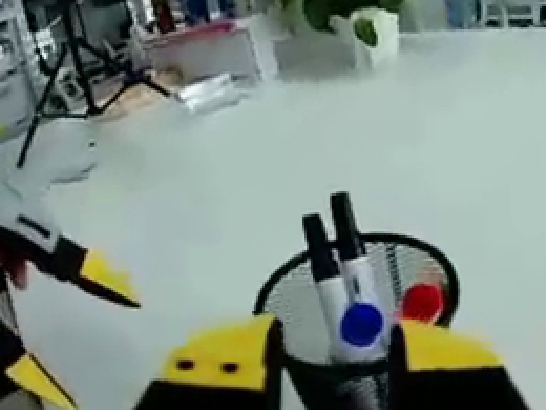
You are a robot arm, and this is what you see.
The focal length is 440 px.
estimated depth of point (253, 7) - 44 inches.
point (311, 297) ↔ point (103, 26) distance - 265 inches.
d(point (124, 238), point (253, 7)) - 33 inches.
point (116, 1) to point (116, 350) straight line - 263 inches.
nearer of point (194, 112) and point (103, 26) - Point (194, 112).
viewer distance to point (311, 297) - 9 inches.
